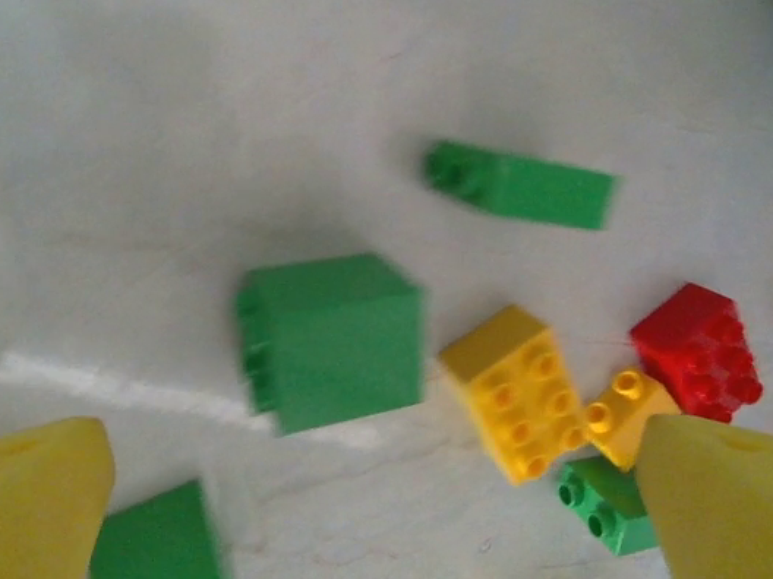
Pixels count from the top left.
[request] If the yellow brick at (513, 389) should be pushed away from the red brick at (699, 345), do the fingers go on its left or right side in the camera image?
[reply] right
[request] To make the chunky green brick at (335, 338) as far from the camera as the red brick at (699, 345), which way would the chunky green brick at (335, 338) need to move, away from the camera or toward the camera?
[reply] away from the camera
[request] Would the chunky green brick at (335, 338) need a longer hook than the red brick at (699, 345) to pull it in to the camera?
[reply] no
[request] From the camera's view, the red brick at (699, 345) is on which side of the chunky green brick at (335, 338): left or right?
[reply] right
